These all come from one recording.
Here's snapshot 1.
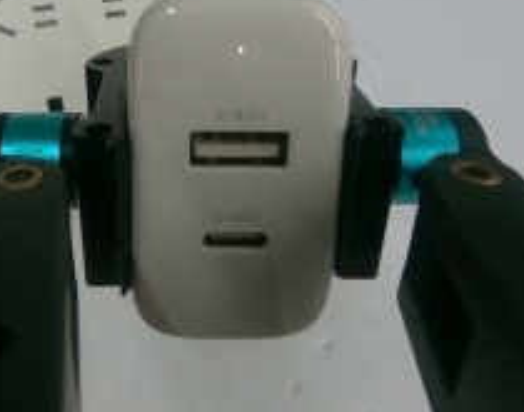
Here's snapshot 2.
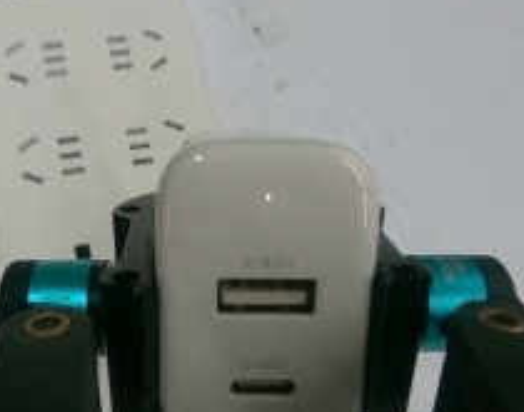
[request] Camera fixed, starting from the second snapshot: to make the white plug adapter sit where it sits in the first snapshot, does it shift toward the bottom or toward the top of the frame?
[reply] toward the top
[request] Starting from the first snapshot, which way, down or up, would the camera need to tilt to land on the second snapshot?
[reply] up
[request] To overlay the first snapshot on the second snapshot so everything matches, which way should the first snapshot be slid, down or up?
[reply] down
